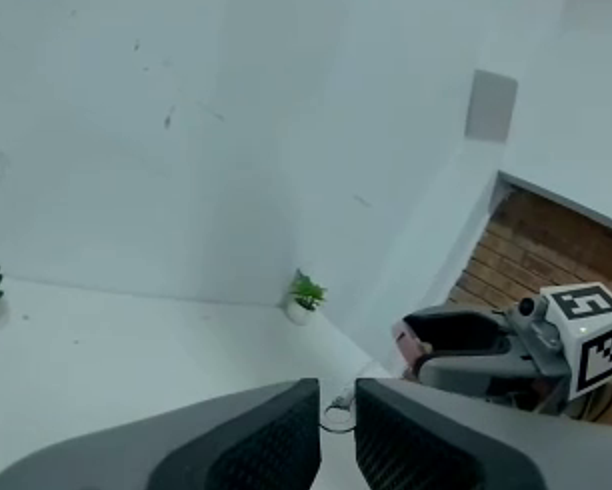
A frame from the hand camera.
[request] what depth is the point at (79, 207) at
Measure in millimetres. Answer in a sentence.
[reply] Seen from the camera, the point at (79, 207) lies at a depth of 318 mm.
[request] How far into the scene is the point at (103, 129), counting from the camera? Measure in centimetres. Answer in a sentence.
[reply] The distance from the camera to the point at (103, 129) is 29.8 cm.
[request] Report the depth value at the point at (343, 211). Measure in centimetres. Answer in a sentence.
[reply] The camera sees the point at (343, 211) at a depth of 67.0 cm.
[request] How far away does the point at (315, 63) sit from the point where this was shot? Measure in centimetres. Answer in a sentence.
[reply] The z-distance from the camera to the point at (315, 63) is 43.5 cm.
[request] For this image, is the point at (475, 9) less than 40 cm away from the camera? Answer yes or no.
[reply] no
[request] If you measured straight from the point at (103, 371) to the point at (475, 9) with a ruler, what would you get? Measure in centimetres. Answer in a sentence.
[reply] From the point at (103, 371) to the point at (475, 9) it is 109.3 cm.
